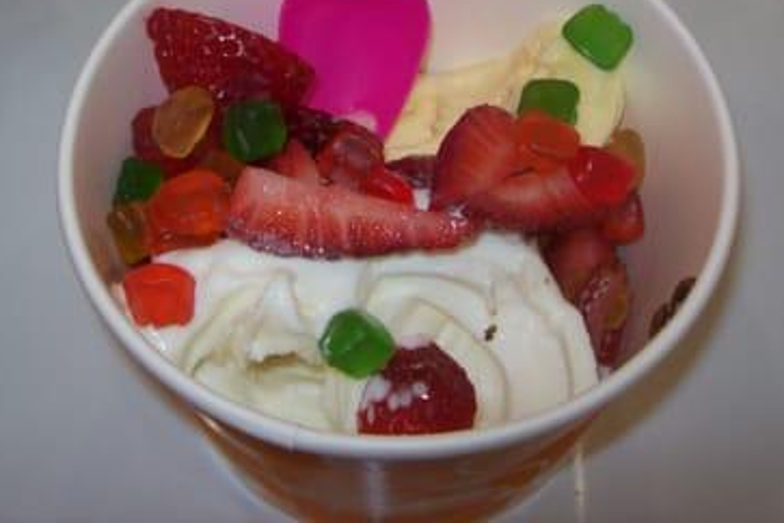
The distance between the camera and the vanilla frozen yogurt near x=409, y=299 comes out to 10.1 in.
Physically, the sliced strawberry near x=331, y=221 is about 1.5 in in length.
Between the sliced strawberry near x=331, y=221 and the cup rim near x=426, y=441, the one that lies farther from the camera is the sliced strawberry.
